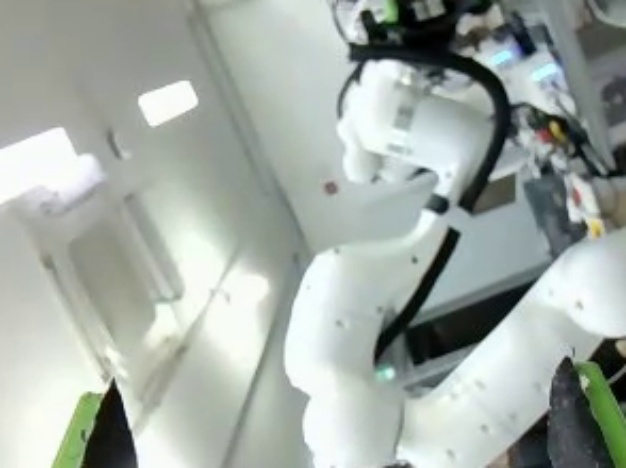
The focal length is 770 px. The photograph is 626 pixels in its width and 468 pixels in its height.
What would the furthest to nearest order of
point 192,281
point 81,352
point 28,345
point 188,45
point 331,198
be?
point 331,198, point 188,45, point 192,281, point 81,352, point 28,345

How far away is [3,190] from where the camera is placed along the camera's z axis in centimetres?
274.6

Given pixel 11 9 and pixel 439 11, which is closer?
pixel 439 11

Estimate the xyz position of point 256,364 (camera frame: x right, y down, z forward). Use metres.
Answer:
(-0.316, 0.737, 4.341)

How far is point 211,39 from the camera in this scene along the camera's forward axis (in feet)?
19.652

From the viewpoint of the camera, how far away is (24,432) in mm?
2296

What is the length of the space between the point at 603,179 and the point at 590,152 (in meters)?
0.101

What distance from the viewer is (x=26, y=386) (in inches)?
94.86

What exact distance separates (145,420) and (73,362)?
412mm

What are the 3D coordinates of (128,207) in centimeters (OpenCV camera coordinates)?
(-86.2, -12.0, 358.7)

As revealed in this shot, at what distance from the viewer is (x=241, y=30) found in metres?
5.979

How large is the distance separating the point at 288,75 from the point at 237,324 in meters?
2.467

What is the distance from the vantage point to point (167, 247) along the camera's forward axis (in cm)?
379.8

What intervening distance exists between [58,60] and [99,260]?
1.117 metres

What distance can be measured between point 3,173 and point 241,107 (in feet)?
11.399

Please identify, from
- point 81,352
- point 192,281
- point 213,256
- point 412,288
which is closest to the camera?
point 412,288

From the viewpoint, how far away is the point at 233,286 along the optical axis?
453.2 centimetres

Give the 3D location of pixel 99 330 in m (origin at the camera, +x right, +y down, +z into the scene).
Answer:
(-0.808, 0.372, 2.867)

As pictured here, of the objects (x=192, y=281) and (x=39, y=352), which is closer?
(x=39, y=352)

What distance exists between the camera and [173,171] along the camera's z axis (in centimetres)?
439.8

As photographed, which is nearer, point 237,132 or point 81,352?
point 81,352

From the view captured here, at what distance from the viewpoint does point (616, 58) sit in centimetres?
221.2

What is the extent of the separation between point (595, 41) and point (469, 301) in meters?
3.441
